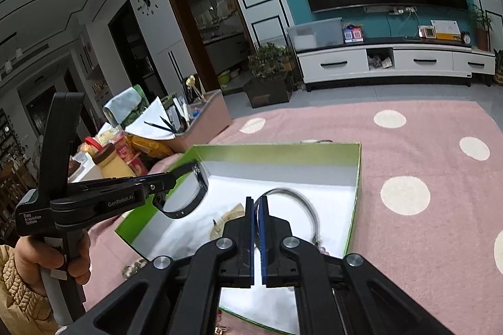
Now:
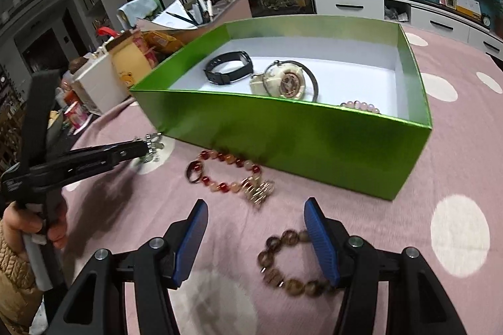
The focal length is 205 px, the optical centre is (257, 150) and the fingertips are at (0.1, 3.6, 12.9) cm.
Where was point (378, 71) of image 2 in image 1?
[342, 192]
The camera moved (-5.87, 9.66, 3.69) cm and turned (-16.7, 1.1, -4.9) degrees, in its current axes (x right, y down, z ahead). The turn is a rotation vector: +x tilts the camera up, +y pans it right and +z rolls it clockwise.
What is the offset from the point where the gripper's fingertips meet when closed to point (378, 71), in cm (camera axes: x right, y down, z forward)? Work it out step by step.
In image 1: (342, 192)
Lens distortion: too large to triangulate
Estimated depth ≈ 22.7 cm
Right of the camera ≈ 16.4 cm
Down from the camera ≈ -10.7 cm
From the fingertips = (right, down, depth) − fingertips = (16.4, -10.7, 22.7) − (0.1, 3.6, 12.9) = (16.3, -14.3, 9.8) cm
If I closed now, would that point be between the fingertips? no
